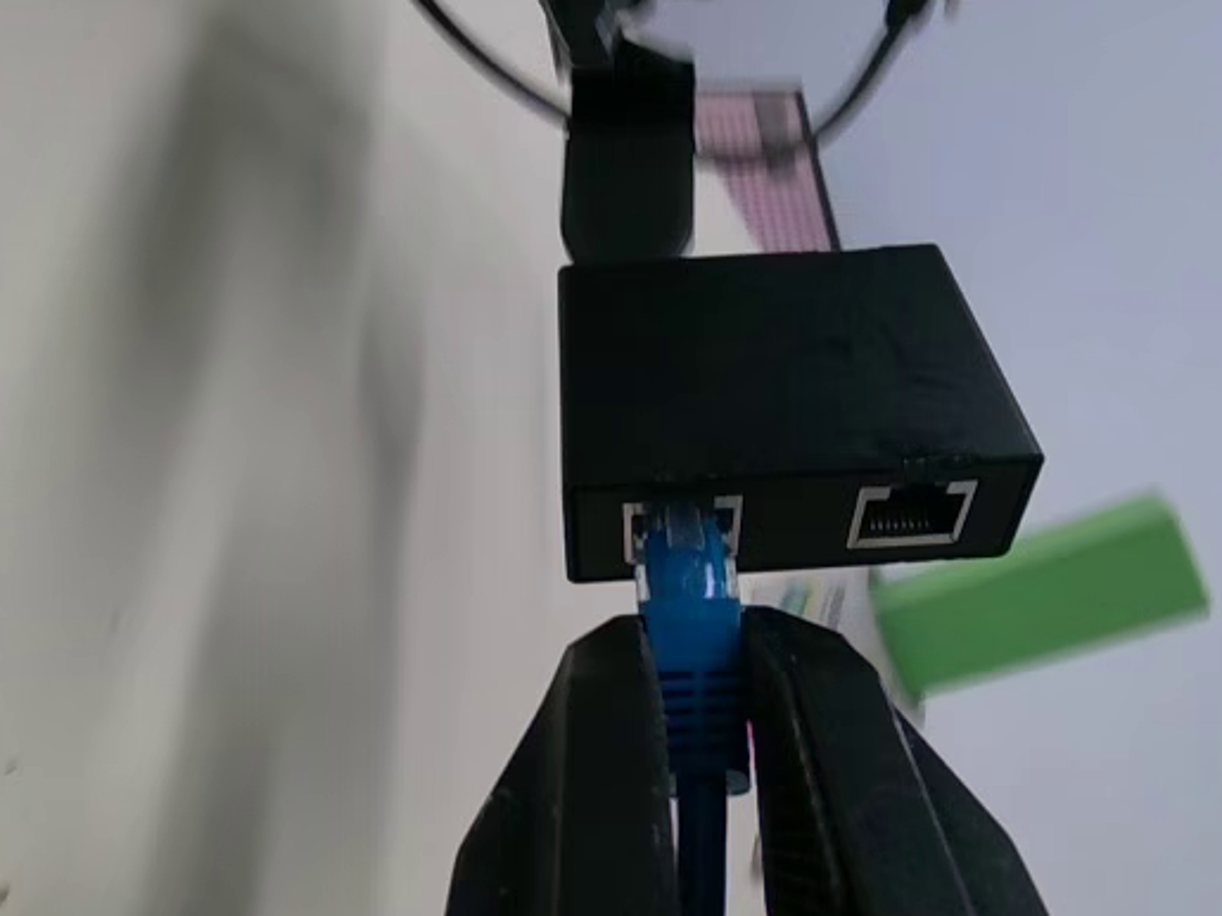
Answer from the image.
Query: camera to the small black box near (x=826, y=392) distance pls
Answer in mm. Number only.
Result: 120
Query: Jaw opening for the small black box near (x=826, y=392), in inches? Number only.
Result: 2.3
